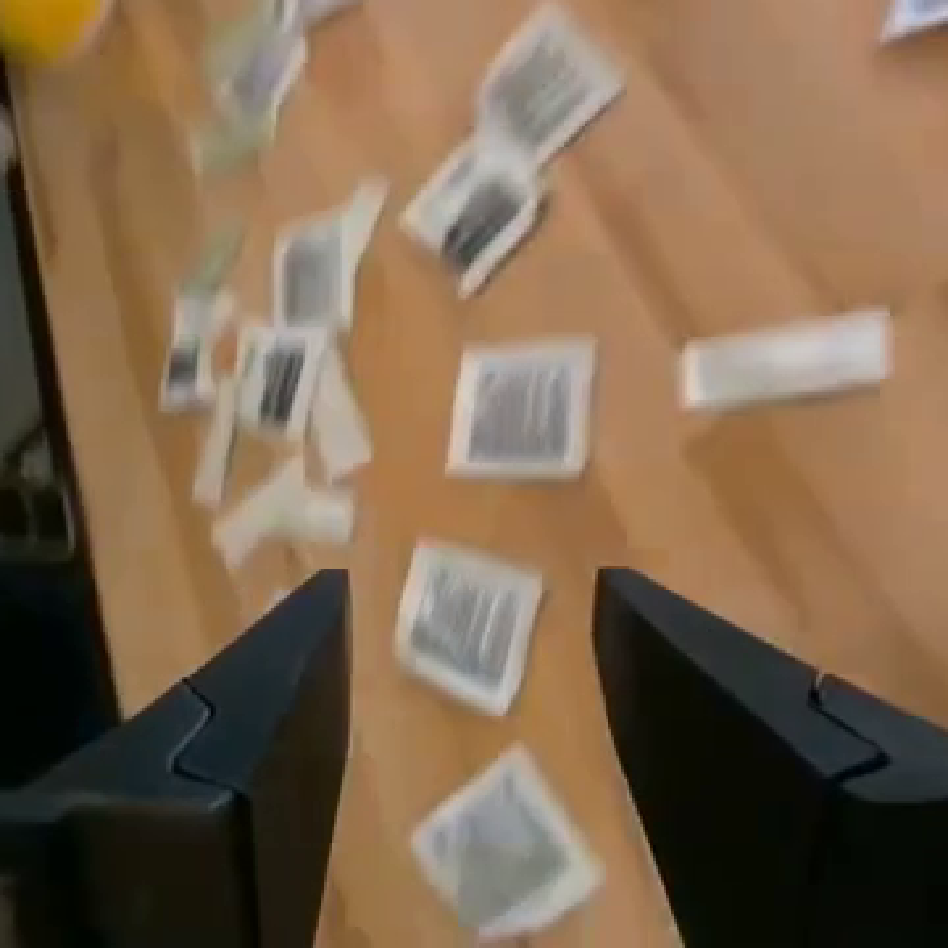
Test item: indicate whether the white packet located at <817, 356> is located left or right of the gripper.
1: left
2: right
Answer: 2: right
Project the fingertip-to-white packet located at <817, 356> vector onto the approach axis: how long is it?
1: 31.4 centimeters
2: 22.3 centimeters
3: 15.8 centimeters
Answer: 3: 15.8 centimeters
